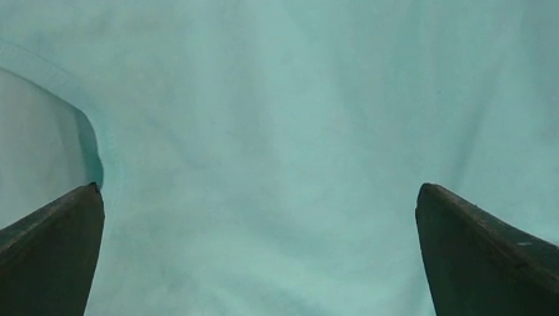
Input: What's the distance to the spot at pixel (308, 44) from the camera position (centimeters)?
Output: 37.7 cm
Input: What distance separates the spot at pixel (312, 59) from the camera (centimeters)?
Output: 37.8 cm
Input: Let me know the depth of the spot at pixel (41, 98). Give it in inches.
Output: 11.9 in
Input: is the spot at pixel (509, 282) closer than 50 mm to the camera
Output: nope
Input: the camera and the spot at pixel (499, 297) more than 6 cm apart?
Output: yep
